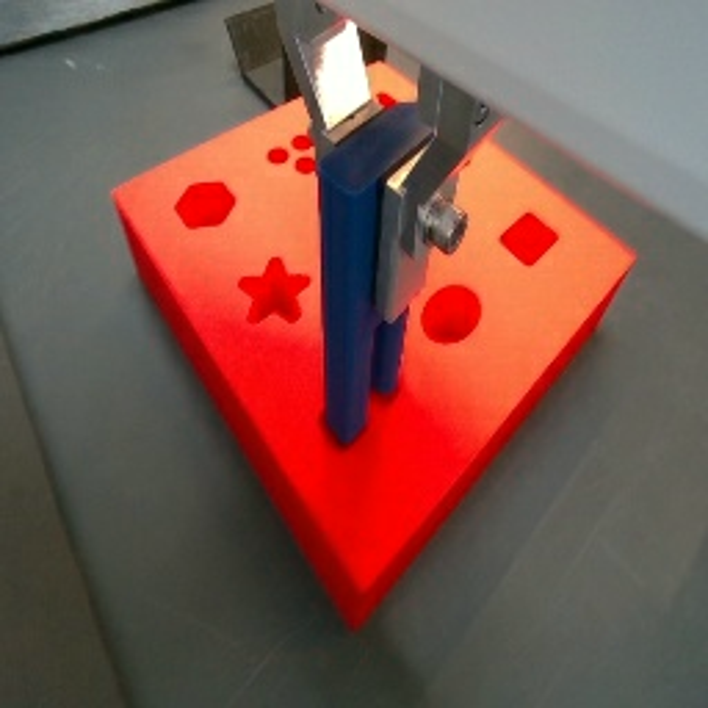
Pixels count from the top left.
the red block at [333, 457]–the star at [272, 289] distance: 8.9 centimetres
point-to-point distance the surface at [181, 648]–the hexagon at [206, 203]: 19.2 centimetres
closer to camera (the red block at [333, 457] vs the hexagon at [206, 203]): the red block
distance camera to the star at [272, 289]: 24.1 centimetres
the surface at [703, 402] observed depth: 27.5 centimetres
